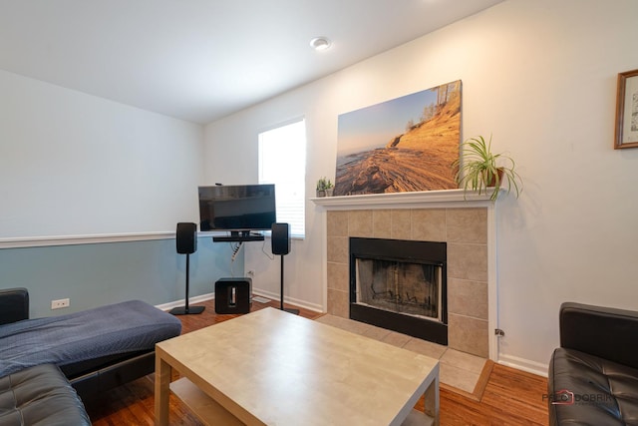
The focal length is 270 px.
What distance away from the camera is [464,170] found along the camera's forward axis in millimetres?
2270

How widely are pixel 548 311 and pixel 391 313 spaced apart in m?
1.22

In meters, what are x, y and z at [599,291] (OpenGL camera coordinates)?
(1.82, -0.51, -1.78)

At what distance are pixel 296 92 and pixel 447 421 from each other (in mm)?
3539

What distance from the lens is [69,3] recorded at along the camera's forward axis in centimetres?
211

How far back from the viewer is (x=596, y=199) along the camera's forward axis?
1789 millimetres

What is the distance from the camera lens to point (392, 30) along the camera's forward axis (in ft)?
8.05

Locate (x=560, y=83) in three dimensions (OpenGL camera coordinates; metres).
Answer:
(1.68, 0.90, -1.91)

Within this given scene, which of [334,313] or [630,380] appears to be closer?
[630,380]

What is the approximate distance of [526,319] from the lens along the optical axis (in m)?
2.03

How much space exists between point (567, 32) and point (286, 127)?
2.82 meters

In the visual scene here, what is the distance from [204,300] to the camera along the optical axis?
375 centimetres

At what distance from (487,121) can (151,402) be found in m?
3.12

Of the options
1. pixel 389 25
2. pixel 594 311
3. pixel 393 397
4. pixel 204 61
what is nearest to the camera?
pixel 393 397

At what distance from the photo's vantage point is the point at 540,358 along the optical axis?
6.45 ft

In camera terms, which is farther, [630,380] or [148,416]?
[148,416]

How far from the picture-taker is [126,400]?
174 cm

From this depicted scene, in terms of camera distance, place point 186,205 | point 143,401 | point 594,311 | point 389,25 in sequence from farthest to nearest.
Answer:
point 186,205
point 389,25
point 143,401
point 594,311

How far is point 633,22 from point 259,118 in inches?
144

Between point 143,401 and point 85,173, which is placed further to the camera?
point 85,173

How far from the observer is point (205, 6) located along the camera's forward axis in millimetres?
2154

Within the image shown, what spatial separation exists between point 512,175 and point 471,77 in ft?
2.91

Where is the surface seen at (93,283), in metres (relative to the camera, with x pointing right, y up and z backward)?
(-2.32, -0.73, -2.82)
